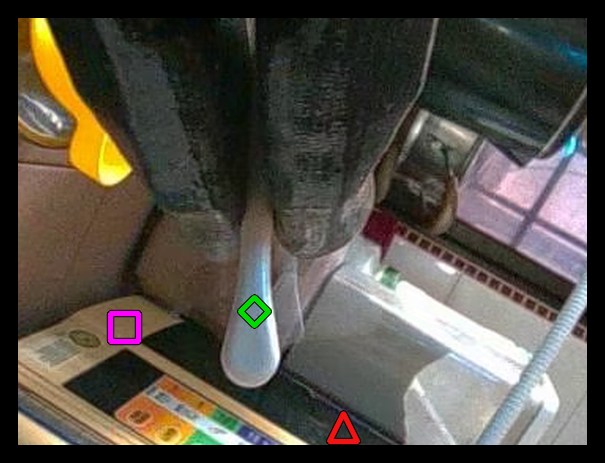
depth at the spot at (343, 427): 463mm
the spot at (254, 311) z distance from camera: 88mm
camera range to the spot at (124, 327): 422mm
